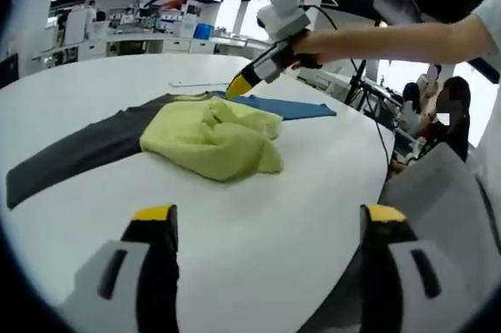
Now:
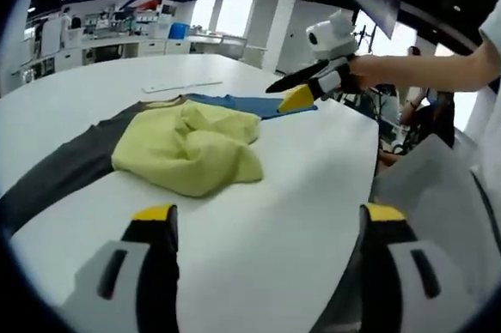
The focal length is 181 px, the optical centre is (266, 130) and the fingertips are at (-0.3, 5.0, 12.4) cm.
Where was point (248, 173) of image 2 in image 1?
[269, 165]
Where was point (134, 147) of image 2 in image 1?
[162, 132]
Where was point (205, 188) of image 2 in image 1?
[229, 173]
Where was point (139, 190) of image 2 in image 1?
[166, 171]
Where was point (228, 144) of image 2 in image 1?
[252, 137]
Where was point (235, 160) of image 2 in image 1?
[257, 151]
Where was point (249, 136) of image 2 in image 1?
[272, 132]
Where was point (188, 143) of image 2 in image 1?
[215, 133]
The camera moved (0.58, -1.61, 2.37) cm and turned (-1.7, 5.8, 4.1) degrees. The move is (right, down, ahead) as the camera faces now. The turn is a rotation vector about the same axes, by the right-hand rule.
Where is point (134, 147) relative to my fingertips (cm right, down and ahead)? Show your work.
In image 1: (162, 132)
Lens distortion: too large to triangulate
Depth by eye ≈ 23.3 cm
Right of the camera ≈ -21.1 cm
Down from the camera ≈ 2.7 cm
Offset = (right, down, depth) - fingertips = (-21.1, 2.7, 23.3) - (-0.3, 5.0, 12.4) = (-20.8, -2.3, 10.9) cm
Between the fingers? no
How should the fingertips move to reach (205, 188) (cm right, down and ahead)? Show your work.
In image 1: (229, 173)
Lens distortion: too large to triangulate
Depth by eye ≈ 20.7 cm
Right of the camera ≈ -7.5 cm
Down from the camera ≈ 7.2 cm
Offset = (right, down, depth) - fingertips = (-7.5, 7.2, 20.7) - (-0.3, 5.0, 12.4) = (-7.2, 2.2, 8.3) cm
Between the fingers? no
